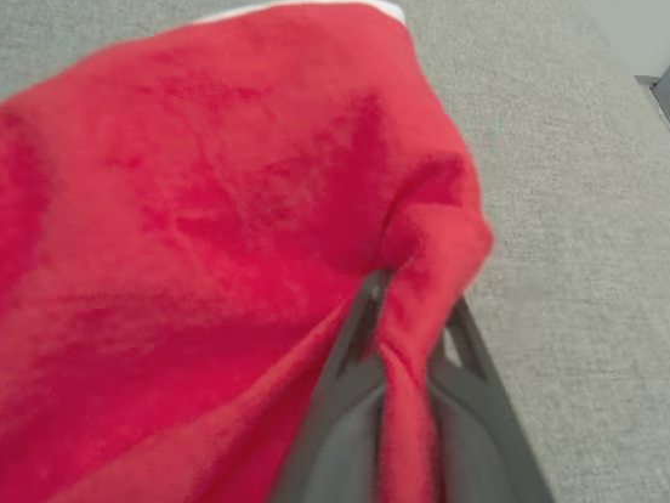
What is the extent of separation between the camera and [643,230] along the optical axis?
23.9 cm

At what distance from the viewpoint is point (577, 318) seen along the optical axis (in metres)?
0.202

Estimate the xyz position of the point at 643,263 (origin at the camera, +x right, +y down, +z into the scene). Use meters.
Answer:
(0.122, 0.005, 0.227)

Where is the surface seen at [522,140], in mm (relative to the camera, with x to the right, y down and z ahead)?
(81, -48, 251)

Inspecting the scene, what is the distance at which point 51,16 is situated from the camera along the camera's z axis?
21.7 centimetres

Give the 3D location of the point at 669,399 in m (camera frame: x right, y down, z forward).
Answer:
(0.112, 0.050, 0.193)

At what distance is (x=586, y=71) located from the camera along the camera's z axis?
30.5 cm

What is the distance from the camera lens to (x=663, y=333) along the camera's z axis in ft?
0.685

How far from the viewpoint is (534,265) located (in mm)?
210

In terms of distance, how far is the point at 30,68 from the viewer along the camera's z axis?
20.1 cm

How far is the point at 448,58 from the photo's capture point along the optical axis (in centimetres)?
27.2

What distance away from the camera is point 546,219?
226 mm
